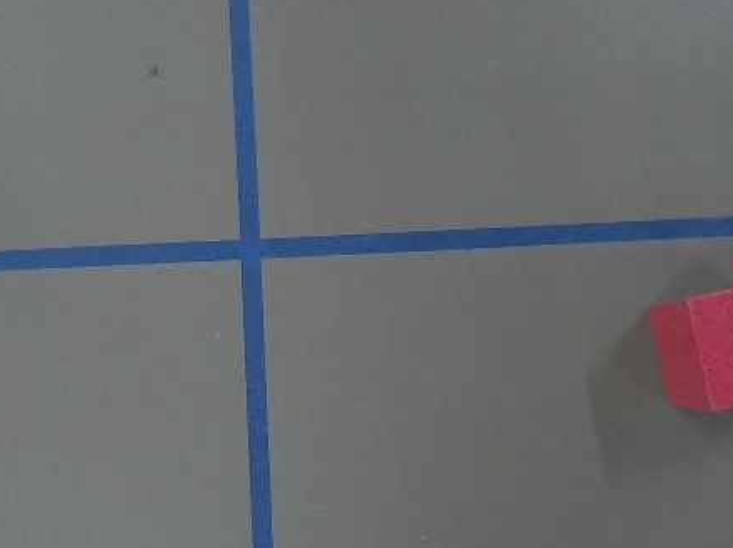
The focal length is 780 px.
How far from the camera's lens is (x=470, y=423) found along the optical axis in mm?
384

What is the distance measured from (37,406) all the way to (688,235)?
33.5 centimetres

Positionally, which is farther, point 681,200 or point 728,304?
point 681,200

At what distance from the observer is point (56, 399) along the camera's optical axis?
1.255ft

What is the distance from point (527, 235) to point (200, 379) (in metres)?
0.178

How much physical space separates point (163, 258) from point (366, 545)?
0.174 meters

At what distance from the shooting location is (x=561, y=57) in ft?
1.315

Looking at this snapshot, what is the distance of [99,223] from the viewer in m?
0.391

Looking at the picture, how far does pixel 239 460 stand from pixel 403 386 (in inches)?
3.50

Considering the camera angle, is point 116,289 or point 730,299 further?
point 116,289

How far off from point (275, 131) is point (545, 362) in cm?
17.8

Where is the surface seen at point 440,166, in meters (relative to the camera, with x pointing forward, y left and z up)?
(0.395, -0.037, 0.054)

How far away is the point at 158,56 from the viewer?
39.9cm

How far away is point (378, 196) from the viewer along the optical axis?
39.4 centimetres

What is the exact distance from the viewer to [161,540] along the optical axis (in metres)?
0.376

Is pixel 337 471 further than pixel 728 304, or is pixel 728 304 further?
pixel 337 471

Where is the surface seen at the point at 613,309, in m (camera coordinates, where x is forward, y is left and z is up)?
(0.389, -0.124, -0.018)

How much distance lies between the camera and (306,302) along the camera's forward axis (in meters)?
0.389

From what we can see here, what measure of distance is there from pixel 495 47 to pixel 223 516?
27.2 cm

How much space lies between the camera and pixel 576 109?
15.69 inches

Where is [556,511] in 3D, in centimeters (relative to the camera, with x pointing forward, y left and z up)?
(38.0, -9.4, -11.8)
